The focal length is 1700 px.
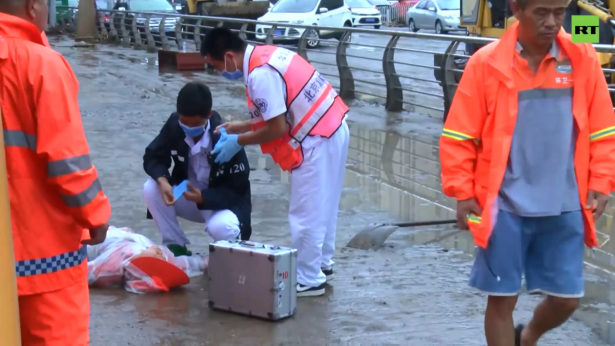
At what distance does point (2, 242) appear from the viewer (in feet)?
15.3

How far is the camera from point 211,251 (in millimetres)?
9109

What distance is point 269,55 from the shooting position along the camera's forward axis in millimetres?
9023

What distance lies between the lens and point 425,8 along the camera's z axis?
198 ft

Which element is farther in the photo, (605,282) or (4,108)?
(605,282)

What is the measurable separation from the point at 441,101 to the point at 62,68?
20.4m

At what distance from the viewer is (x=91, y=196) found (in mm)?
5473

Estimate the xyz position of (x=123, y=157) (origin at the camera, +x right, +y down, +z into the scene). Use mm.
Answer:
(-1913, -161, 17609)

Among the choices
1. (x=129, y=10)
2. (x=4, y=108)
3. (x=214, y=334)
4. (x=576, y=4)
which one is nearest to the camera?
(x=4, y=108)

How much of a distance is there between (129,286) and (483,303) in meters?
2.03

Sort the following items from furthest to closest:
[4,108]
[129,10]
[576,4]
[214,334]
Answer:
[129,10], [576,4], [214,334], [4,108]

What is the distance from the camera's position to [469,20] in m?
30.8

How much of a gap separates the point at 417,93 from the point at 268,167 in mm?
9722

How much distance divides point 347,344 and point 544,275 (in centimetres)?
179

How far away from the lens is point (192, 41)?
41.4 m

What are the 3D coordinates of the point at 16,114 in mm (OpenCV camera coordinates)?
(-925, -187, 5402)

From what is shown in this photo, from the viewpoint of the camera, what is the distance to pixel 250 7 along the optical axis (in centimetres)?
5250

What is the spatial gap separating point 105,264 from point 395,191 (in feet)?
17.9

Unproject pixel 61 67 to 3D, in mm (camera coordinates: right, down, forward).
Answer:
(-797, -341, 5488)

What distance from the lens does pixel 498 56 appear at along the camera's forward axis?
6379mm

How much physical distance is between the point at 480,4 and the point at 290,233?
1800cm

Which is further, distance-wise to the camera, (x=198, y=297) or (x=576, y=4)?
(x=576, y=4)
